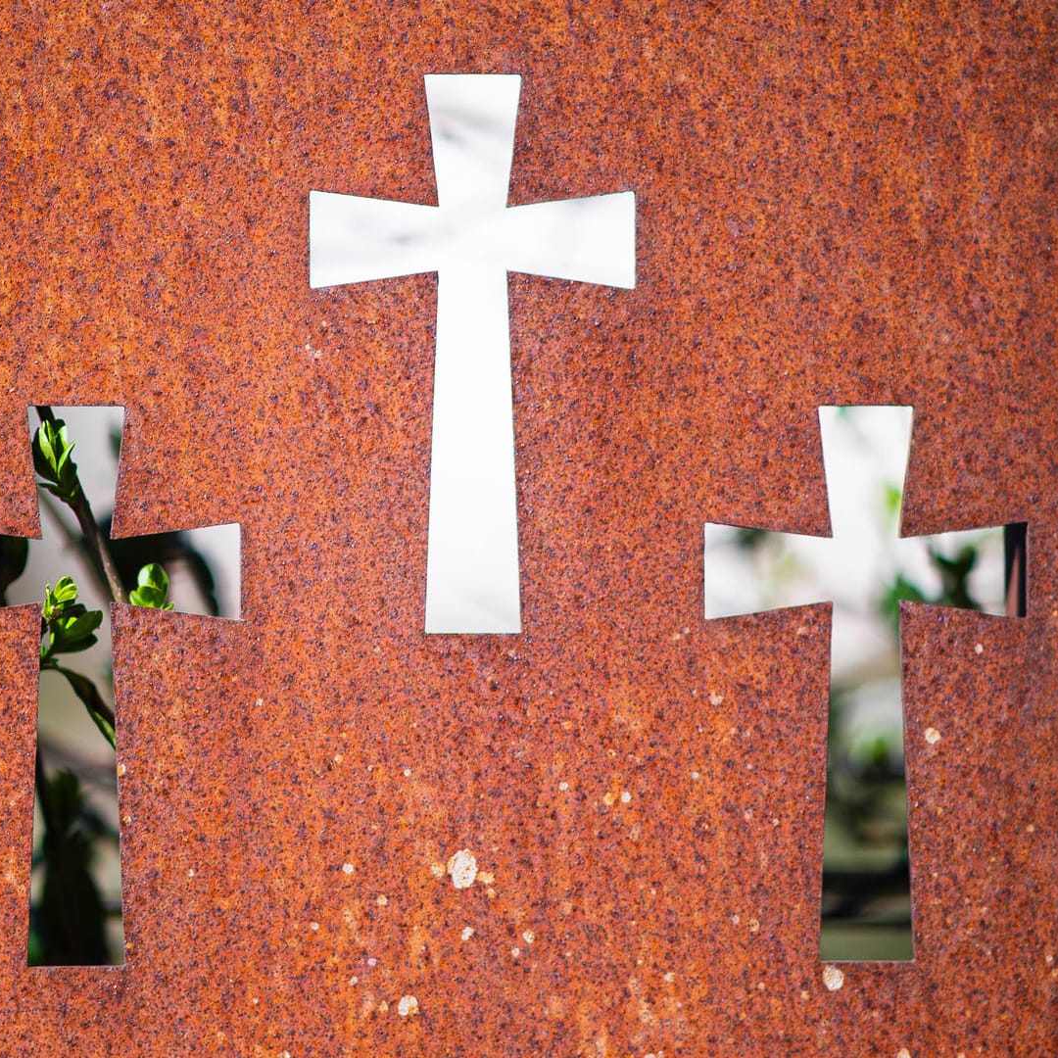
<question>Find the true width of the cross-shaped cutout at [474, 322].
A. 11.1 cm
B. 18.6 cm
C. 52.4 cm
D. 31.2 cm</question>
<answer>A</answer>
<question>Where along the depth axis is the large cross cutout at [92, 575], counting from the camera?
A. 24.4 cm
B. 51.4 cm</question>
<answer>B</answer>
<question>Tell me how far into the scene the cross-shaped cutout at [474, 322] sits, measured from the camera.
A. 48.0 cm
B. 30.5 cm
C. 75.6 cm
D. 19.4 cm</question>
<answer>A</answer>
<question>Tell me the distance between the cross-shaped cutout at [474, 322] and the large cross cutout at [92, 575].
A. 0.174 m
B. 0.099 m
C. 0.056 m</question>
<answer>A</answer>
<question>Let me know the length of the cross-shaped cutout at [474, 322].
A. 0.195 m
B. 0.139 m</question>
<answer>A</answer>
